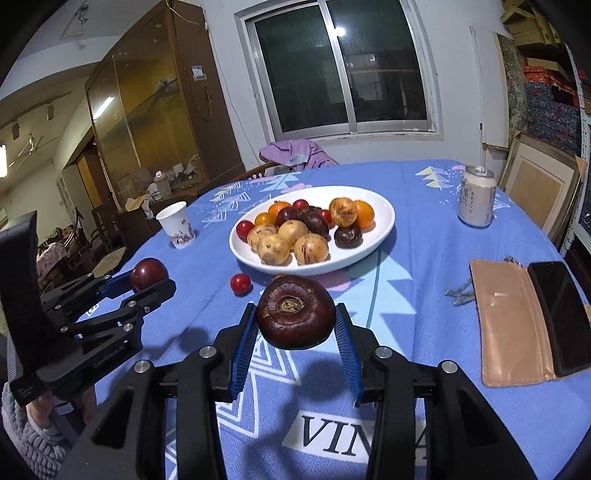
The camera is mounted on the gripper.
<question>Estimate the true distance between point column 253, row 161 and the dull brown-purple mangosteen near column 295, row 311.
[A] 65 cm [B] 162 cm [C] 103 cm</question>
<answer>[B]</answer>
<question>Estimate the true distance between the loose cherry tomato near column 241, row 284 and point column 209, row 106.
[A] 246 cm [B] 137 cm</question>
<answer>[B]</answer>
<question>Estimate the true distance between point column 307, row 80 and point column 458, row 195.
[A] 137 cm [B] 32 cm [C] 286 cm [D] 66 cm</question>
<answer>[A]</answer>
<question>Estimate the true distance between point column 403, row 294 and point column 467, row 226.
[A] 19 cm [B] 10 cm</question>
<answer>[A]</answer>
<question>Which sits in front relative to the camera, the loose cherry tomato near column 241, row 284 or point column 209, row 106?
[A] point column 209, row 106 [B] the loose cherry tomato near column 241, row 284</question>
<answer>[B]</answer>
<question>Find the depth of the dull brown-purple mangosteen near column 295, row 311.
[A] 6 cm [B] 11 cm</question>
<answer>[B]</answer>
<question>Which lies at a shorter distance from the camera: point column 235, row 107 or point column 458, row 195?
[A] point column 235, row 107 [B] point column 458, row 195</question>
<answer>[B]</answer>
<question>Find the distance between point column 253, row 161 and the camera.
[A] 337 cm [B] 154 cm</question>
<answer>[B]</answer>
